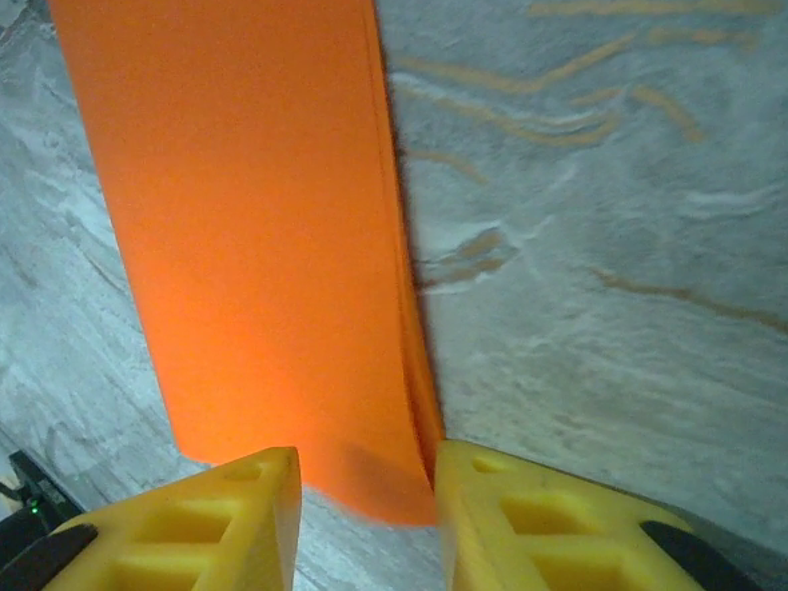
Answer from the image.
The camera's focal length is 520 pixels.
[request] What horizontal-and-vertical displacement aligns the gripper with the orange paper near (229, 74)?
Options: 25 mm to the left, 64 mm up | 25 mm to the right, 64 mm up | 25 mm to the right, 64 mm down | 25 mm to the left, 64 mm down
[reply] 25 mm to the left, 64 mm up
[request] Project the fingertip-to-orange paper near (229, 74) vector onto the approach axis: how long is it?
Options: 32 mm | 16 mm
[reply] 32 mm
